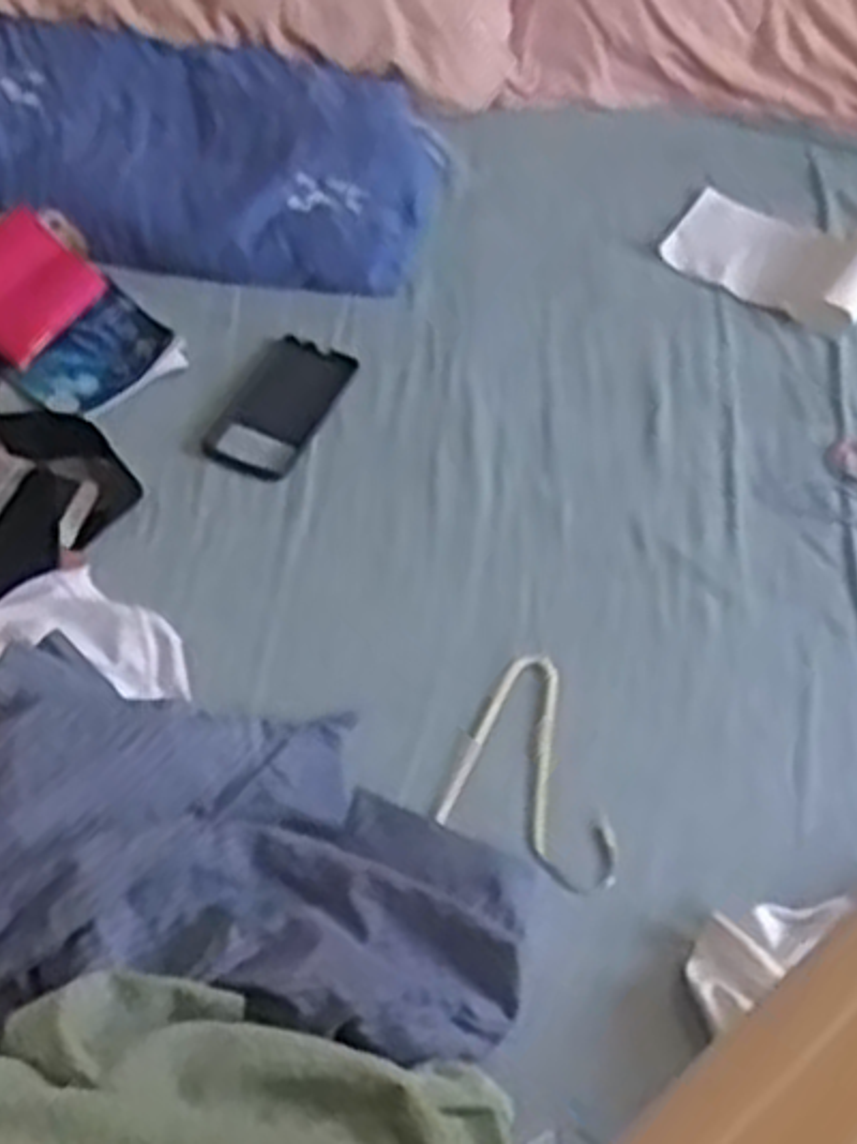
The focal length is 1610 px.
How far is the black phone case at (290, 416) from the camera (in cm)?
137.9
